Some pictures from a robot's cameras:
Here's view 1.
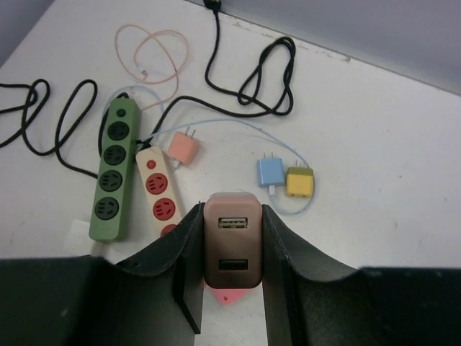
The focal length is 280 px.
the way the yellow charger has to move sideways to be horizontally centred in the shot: left.
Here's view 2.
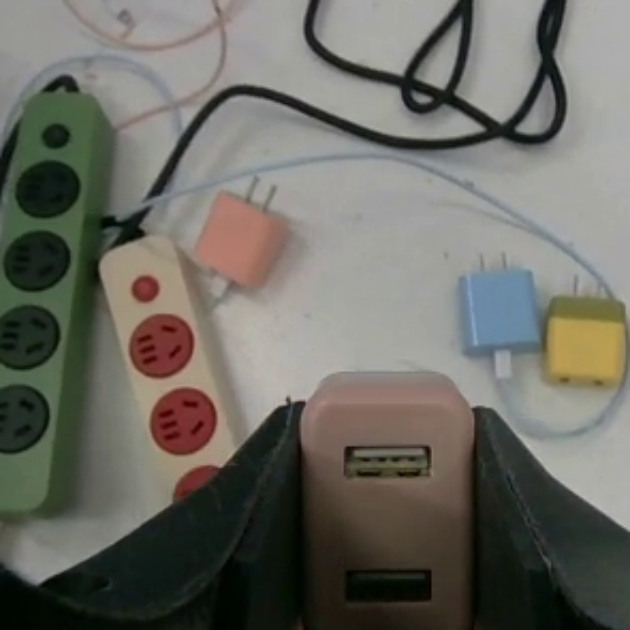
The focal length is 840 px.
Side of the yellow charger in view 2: right.
